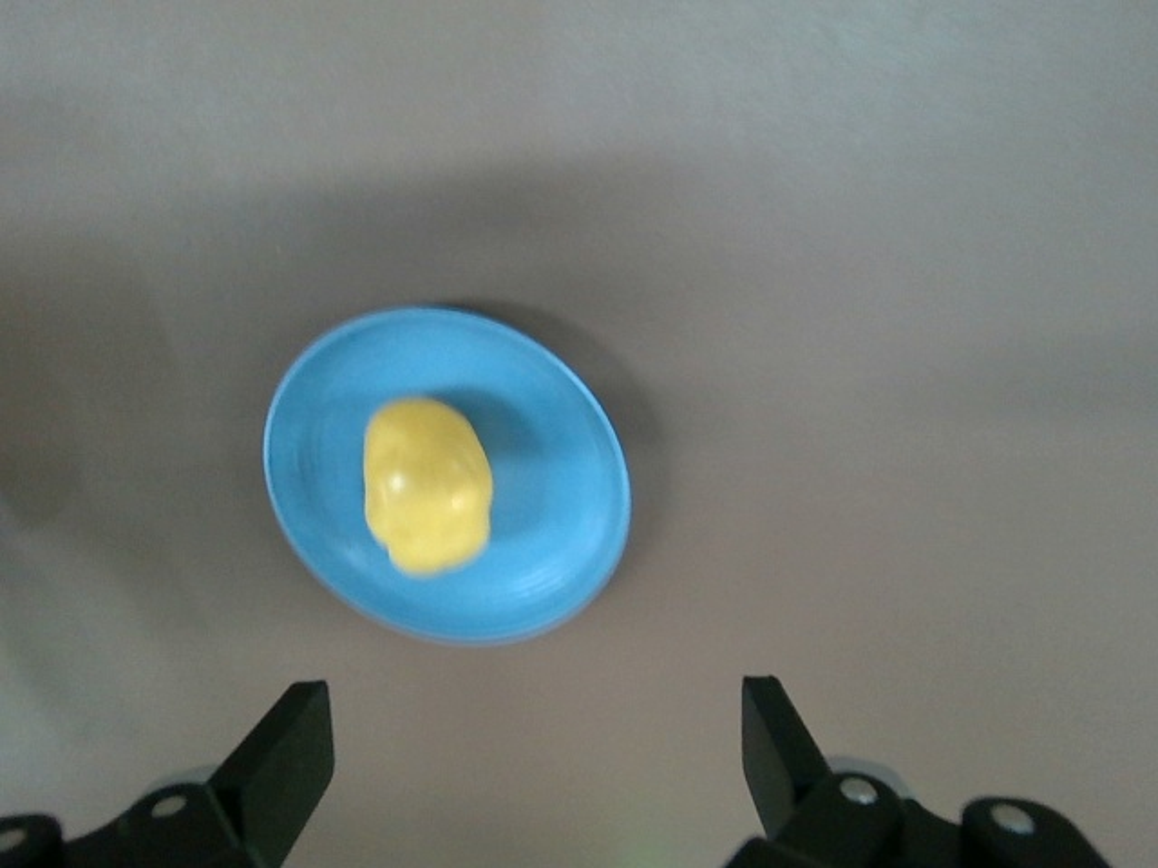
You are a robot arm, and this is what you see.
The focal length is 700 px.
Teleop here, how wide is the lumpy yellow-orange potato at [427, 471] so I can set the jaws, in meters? About 0.063 m.
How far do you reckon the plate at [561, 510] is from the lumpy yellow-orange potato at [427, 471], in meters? Roughly 0.083 m in a straight line.
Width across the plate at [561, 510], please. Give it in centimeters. Probably around 20.4 cm.
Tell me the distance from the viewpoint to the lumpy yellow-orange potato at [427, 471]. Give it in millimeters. It's about 346 mm away.
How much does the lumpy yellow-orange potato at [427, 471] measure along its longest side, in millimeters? Around 94 mm, longest side.
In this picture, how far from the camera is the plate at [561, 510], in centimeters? It's about 39.3 cm away.
